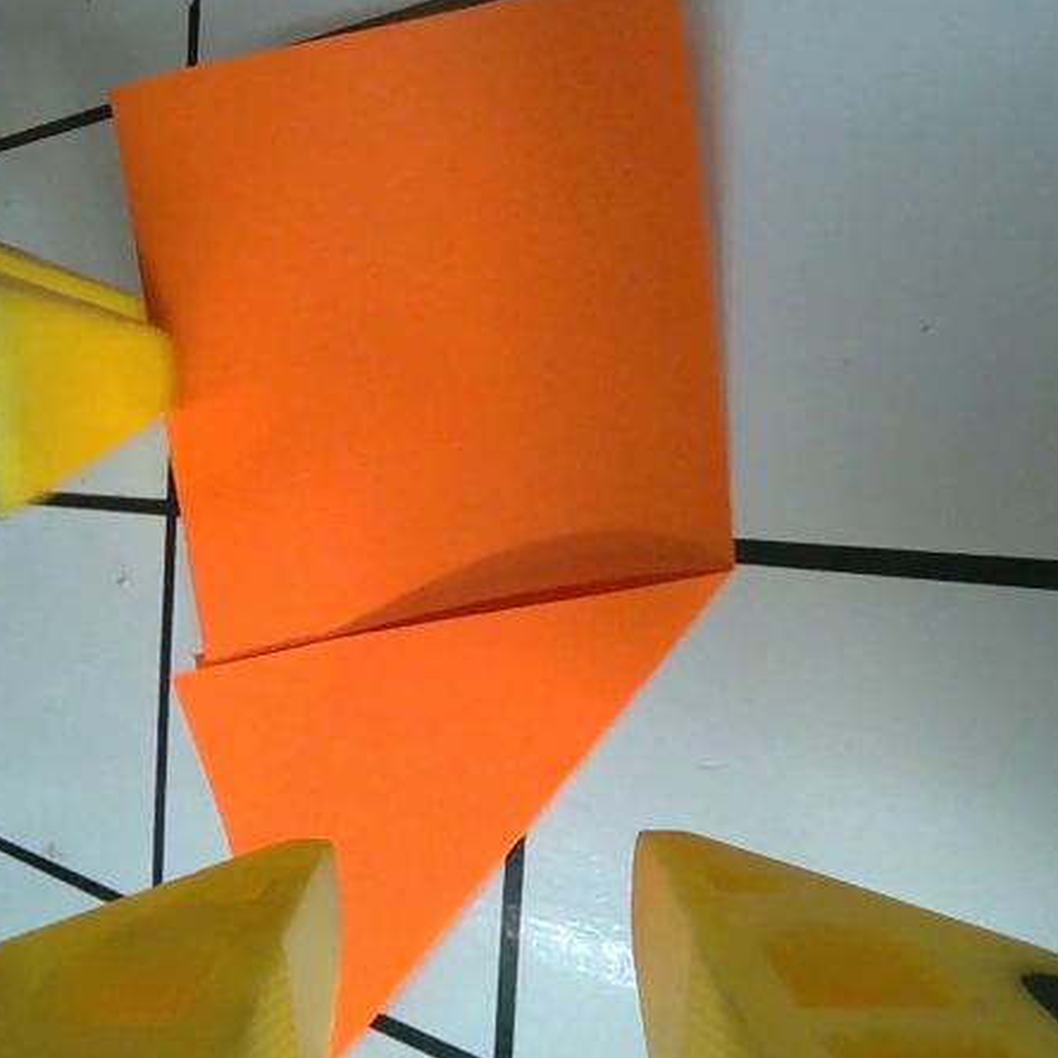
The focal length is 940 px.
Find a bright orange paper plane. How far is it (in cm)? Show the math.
Pixel: (422, 234)
Endpoints: (397, 27), (489, 870)
Span in the image = sqrt((489 - 397)**2 + (870 - 27)**2) = 848 px
Physical span ~ 15.3 cm
Depth = focal length * physical span / span in the image = 940 * 15.3 / 848 = 17.0 cm
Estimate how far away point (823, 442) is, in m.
0.140
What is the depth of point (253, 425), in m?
0.173
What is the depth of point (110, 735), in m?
0.238
